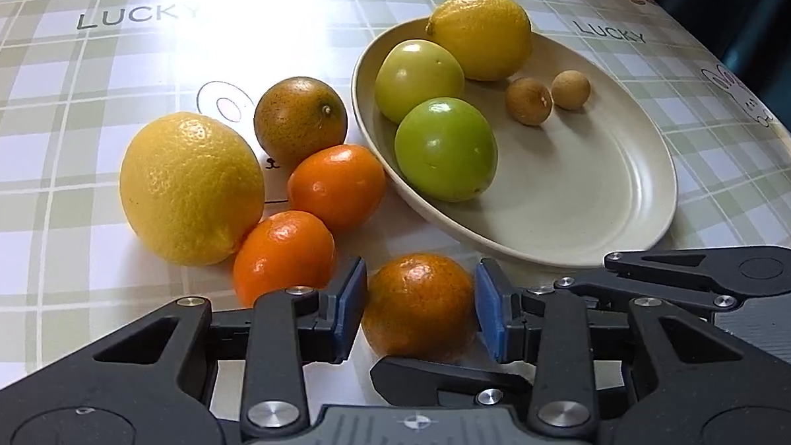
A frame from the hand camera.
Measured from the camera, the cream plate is 0.267 meters away.
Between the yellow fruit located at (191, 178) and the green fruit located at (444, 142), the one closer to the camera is the yellow fruit.
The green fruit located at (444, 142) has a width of 0.044 meters.
